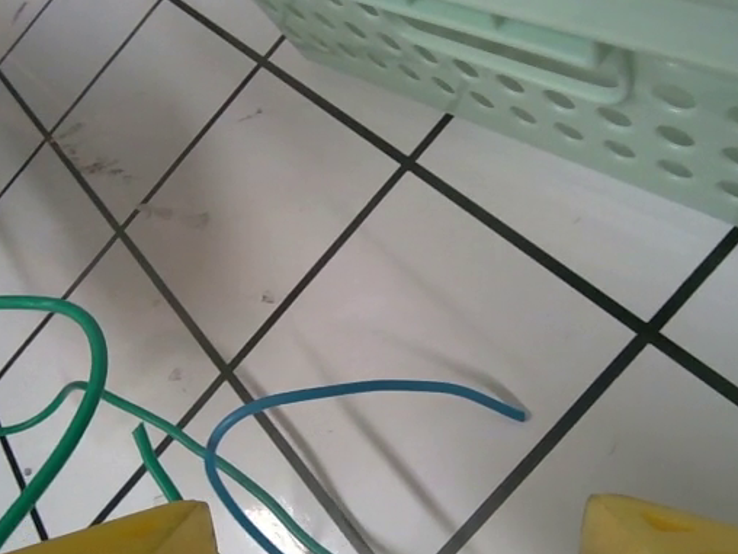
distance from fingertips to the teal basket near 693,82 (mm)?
94
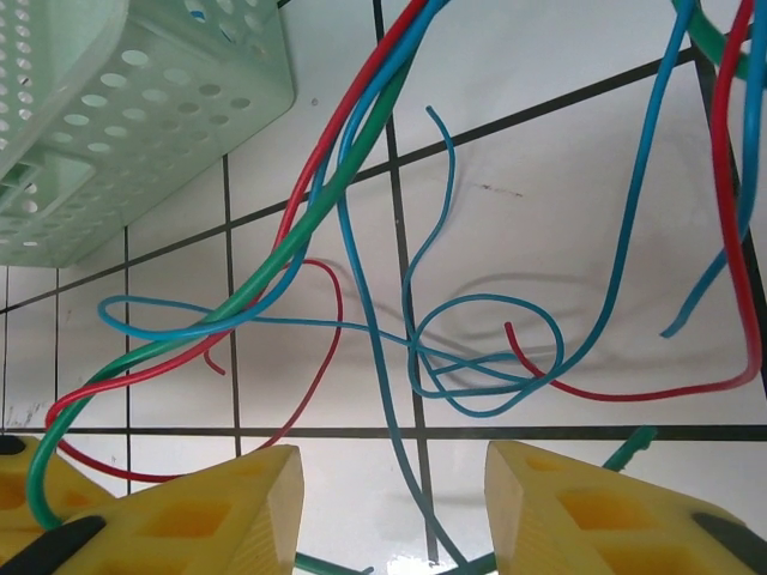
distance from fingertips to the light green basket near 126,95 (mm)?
165
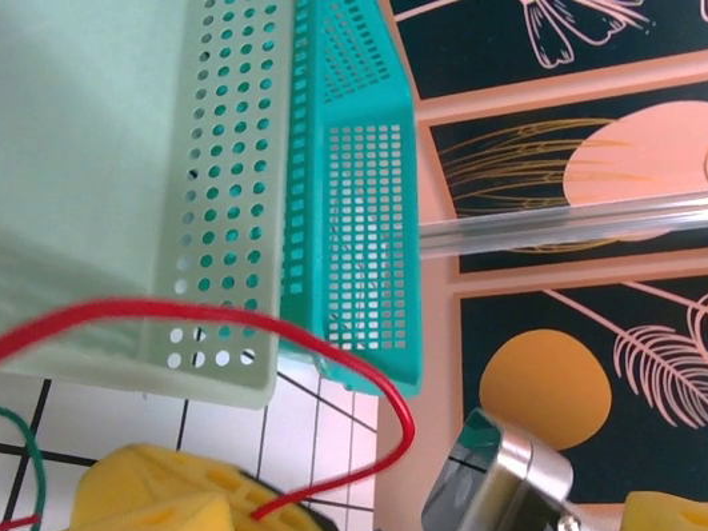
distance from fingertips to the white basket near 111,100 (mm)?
309
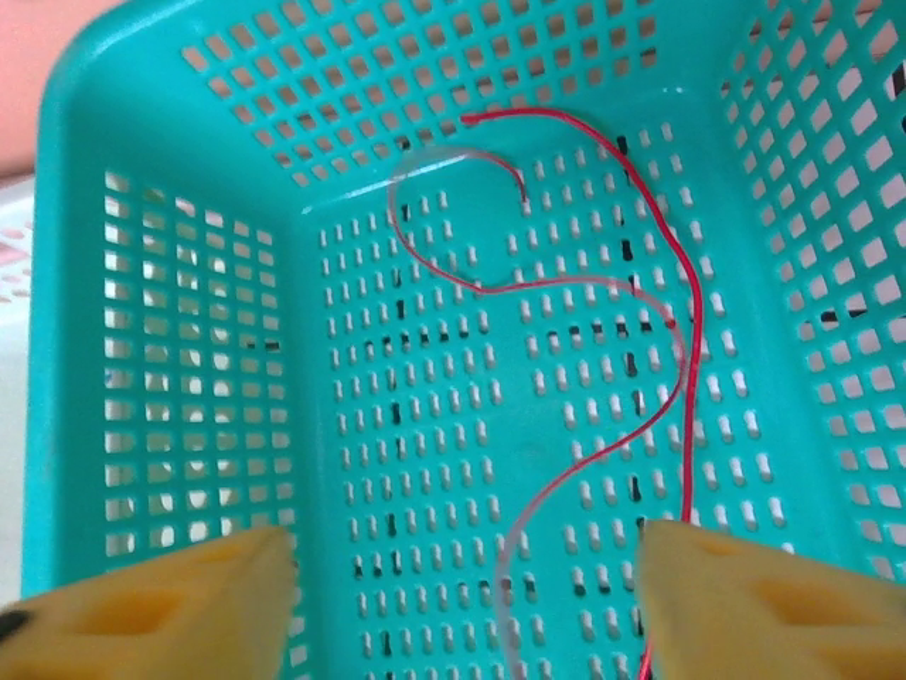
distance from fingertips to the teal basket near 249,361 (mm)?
165
